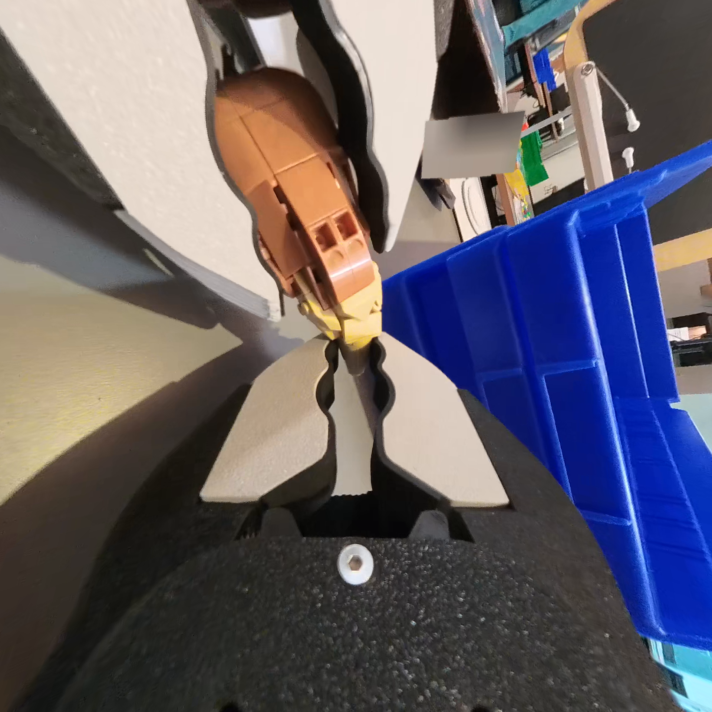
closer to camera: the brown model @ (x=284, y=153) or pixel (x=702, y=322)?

brown model @ (x=284, y=153)

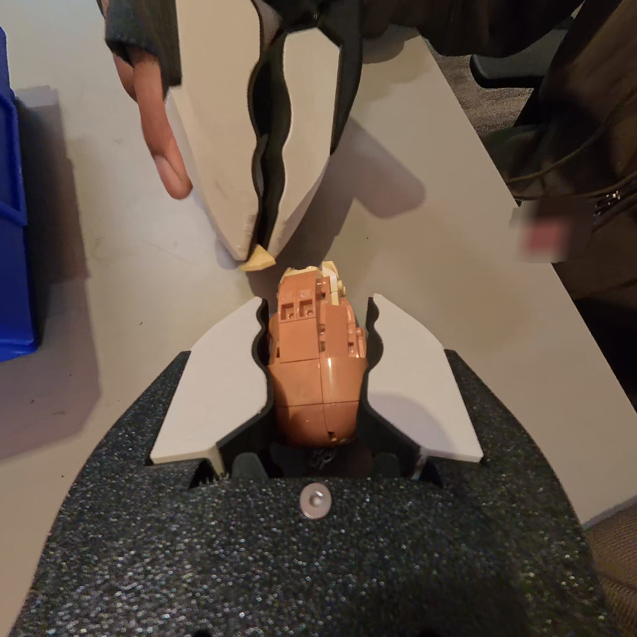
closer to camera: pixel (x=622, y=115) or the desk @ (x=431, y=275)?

desk @ (x=431, y=275)

